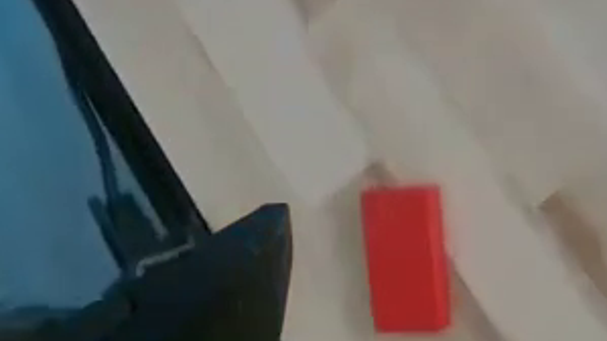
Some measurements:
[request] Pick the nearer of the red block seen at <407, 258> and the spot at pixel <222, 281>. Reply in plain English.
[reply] In the depth comparison of the red block seen at <407, 258> and the spot at pixel <222, 281>, the closer one is the spot at pixel <222, 281>.
